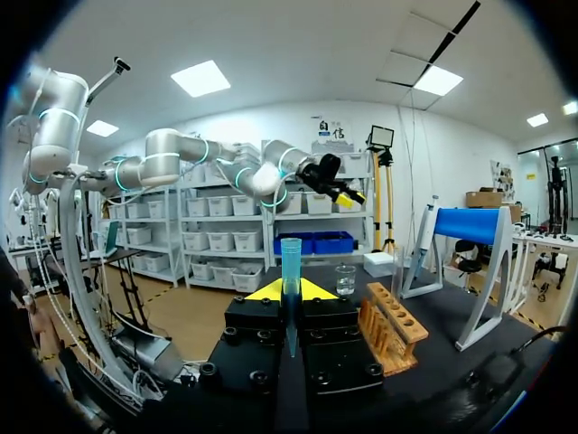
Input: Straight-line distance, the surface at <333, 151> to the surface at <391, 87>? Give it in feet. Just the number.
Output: 4.3
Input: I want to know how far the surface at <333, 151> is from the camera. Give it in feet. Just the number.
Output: 8.2
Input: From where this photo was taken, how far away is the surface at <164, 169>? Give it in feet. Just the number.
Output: 1.6
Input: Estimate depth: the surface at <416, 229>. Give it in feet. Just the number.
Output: 8.0
